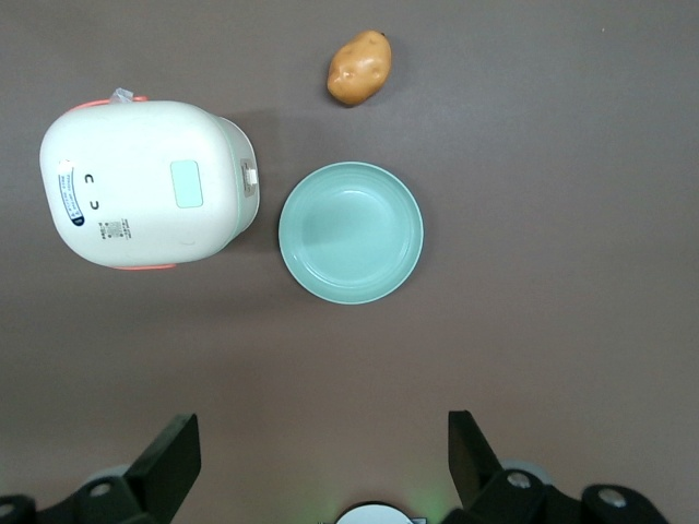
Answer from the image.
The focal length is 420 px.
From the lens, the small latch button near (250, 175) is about 500 mm away.
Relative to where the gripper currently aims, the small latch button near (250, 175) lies 115 mm to the left and 112 mm up.
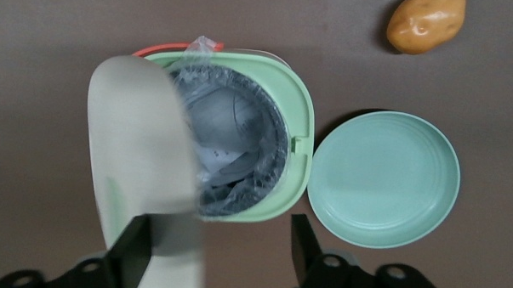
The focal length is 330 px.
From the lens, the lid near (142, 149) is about 150 mm away.
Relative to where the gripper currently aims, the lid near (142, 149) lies 37 mm to the left and 34 mm up.
